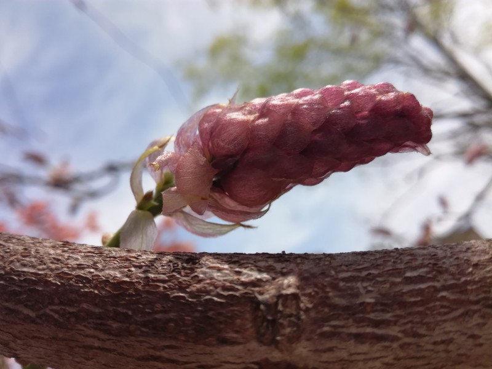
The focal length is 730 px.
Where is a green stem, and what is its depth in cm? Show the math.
Location: (147, 205)
Opposite edges: (109, 246), (173, 176)
Size in pixels = √((173 - 109)² + (246 - 176)²) = 95 px
Physical size ≈ 1.1 cm
Depth = focal length × physical size / size in pixels = 730 × 1.1 / 95 = 8.5 cm
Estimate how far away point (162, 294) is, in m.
0.061
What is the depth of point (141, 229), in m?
0.083
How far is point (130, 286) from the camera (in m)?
0.062
